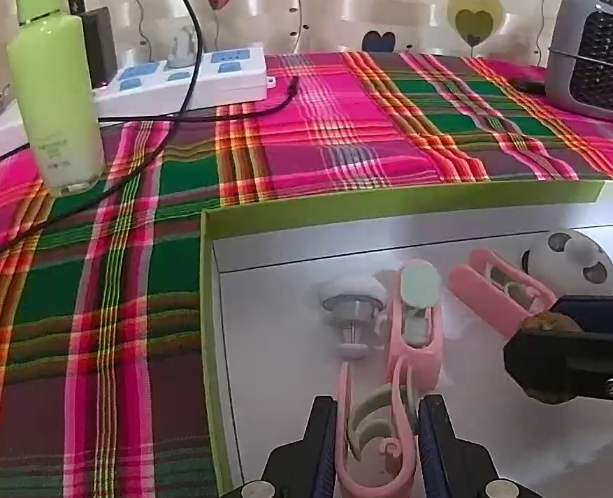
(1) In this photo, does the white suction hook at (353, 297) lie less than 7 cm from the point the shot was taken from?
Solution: no
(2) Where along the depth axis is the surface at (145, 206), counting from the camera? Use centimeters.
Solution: The camera is 23.1 cm from the surface at (145, 206).
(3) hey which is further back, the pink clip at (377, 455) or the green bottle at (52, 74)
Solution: The green bottle is the farther one.
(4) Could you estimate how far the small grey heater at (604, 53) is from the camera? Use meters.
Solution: About 0.301 m from the camera.
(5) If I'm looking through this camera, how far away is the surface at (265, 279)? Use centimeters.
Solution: Depth: 18.5 cm.
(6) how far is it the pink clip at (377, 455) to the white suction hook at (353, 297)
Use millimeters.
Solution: About 60 mm apart.
